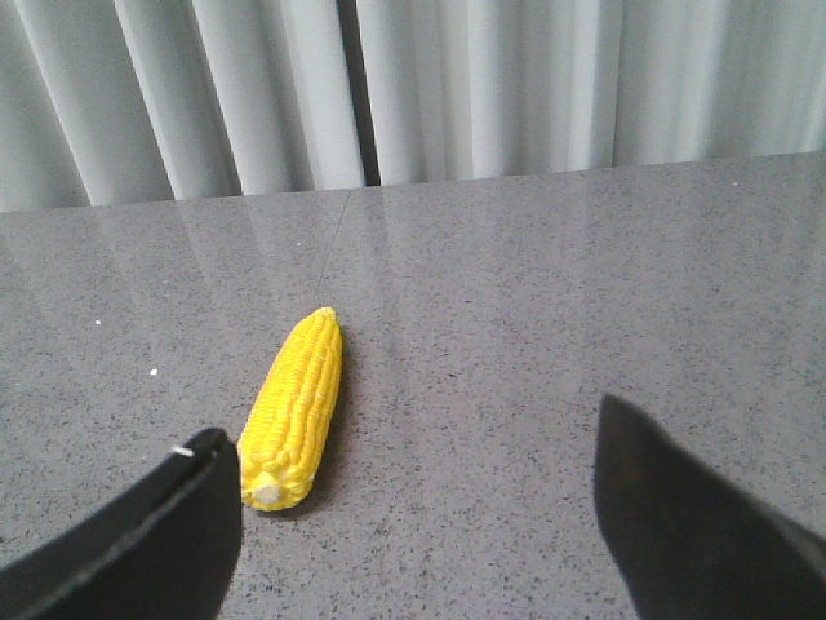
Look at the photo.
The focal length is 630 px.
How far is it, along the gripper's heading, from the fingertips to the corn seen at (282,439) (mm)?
203
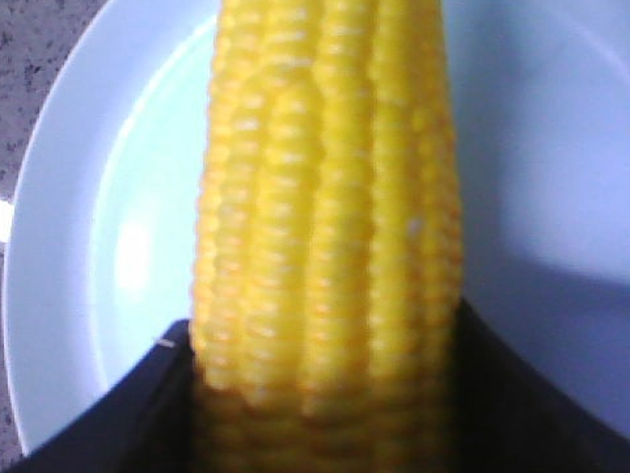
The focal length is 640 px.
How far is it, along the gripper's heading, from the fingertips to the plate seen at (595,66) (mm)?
29
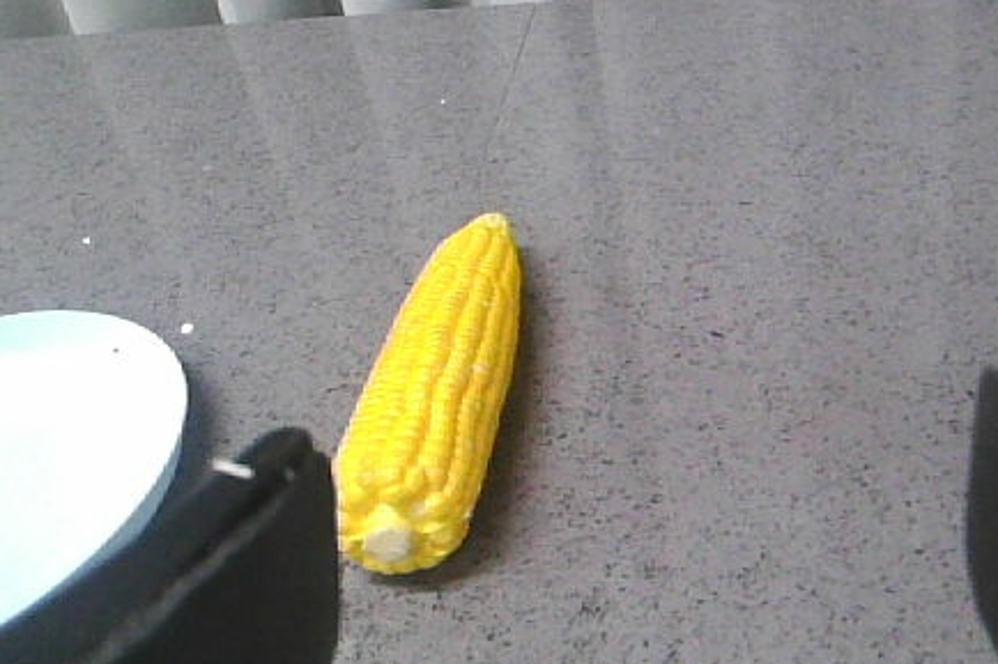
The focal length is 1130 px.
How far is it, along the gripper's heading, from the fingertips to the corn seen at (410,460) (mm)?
200
